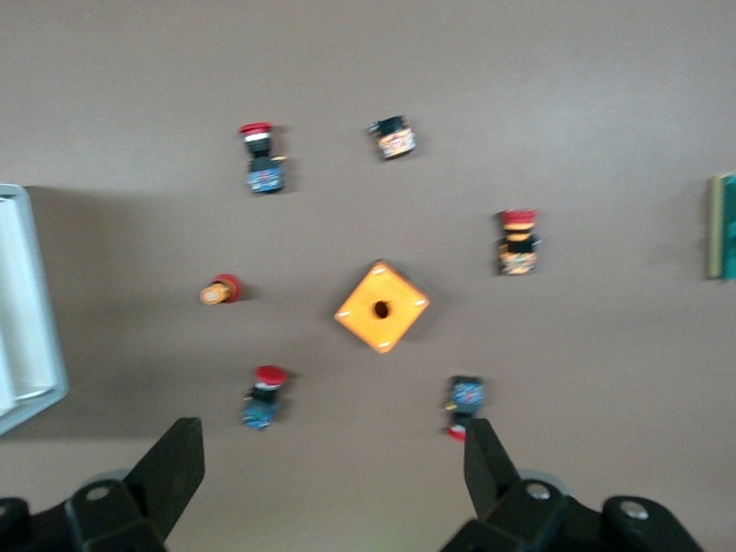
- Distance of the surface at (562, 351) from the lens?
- The distance between the lens and the surface at (562, 351) is 56.5cm.
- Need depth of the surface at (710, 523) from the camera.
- The photo places the surface at (710, 523) at a depth of 59.8cm.
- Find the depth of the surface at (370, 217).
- Looking through the camera, the surface at (370, 217) is about 54.6cm away.
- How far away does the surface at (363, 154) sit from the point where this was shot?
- The depth of the surface at (363, 154) is 53.3cm.
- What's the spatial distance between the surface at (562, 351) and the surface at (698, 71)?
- Going straight from the surface at (562, 351) to the surface at (698, 71) covers 35.5cm.
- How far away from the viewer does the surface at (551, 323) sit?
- Looking through the camera, the surface at (551, 323) is about 56.0cm away.
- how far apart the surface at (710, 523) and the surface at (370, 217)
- Between the surface at (710, 523) and the surface at (370, 217), the distance is 61.3cm.
